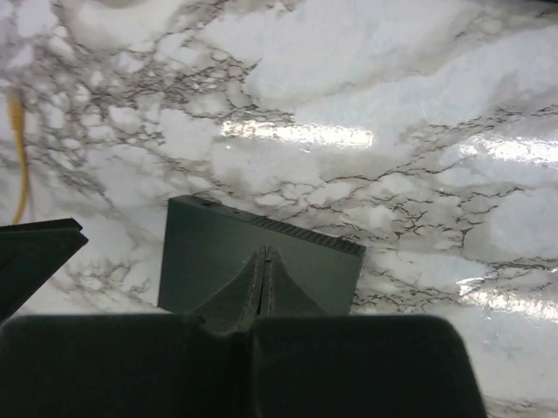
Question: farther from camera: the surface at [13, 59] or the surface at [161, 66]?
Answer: The surface at [13, 59]

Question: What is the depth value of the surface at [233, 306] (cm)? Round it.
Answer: 8 cm

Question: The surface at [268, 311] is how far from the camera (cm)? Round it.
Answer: 8 cm

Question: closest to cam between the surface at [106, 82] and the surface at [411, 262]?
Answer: The surface at [411, 262]

